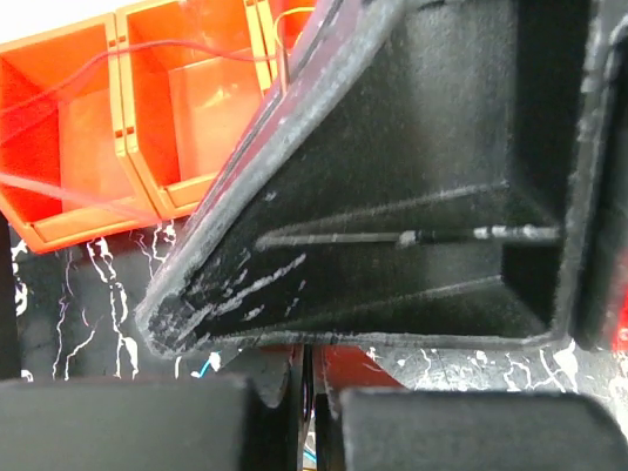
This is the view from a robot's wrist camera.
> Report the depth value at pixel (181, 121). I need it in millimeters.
444
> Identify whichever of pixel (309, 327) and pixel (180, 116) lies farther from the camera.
pixel (180, 116)
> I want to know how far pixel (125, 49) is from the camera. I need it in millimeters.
380
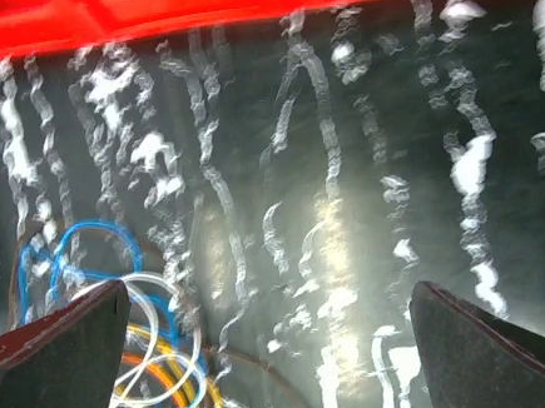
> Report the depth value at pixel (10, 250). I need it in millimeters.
397
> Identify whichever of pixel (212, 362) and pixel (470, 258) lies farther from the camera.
pixel (212, 362)
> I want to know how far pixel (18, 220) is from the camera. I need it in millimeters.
385
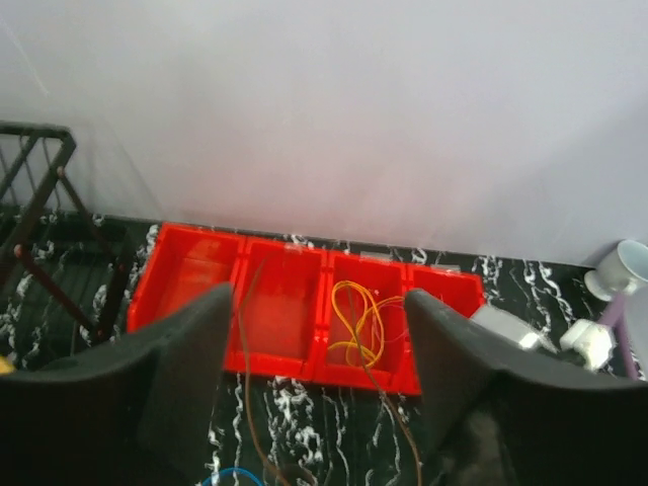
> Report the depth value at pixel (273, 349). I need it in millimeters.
565
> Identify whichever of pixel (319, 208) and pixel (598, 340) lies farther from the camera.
pixel (319, 208)
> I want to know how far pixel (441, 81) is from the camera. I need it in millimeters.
436
